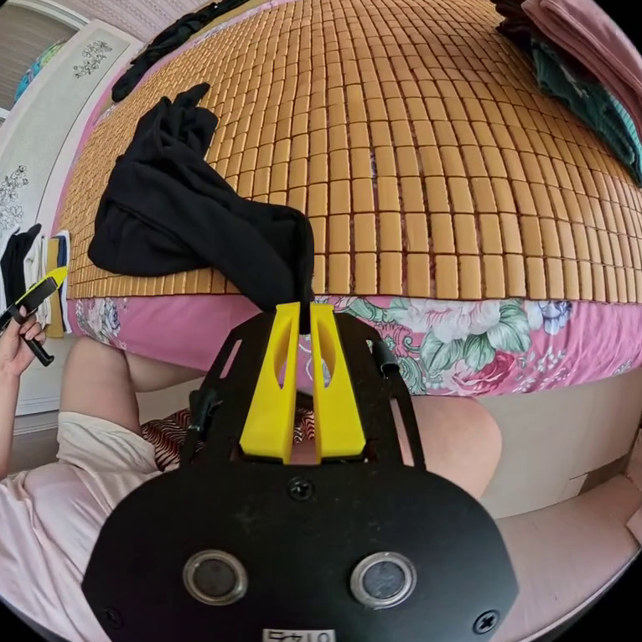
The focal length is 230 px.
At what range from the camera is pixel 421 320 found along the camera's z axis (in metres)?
0.203

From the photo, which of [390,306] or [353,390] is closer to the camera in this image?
[353,390]

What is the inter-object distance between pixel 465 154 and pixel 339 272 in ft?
0.613

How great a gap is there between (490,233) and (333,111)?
8.91 inches

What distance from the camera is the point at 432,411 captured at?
0.206 meters

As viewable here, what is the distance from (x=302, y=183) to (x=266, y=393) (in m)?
0.232

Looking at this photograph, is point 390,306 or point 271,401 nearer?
point 271,401

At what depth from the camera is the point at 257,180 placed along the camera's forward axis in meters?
0.245

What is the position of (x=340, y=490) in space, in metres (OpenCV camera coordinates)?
(0.005, 0.039, 0.046)

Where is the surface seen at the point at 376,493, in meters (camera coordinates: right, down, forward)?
(0.014, 0.040, 0.046)

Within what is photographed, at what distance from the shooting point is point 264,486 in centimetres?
4.6

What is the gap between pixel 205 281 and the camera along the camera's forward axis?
0.265 meters

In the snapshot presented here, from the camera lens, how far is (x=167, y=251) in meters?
0.262

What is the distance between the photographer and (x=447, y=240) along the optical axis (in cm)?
19.0

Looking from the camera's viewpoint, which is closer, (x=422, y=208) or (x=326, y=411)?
(x=326, y=411)

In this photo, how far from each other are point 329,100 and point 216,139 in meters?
0.181

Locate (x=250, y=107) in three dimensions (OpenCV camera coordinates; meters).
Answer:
(-0.101, -0.323, 0.254)

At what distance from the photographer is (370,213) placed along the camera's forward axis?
20.9 centimetres

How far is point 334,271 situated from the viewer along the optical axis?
8.67 inches

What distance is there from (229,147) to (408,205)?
26.1 centimetres

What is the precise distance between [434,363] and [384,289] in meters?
0.083
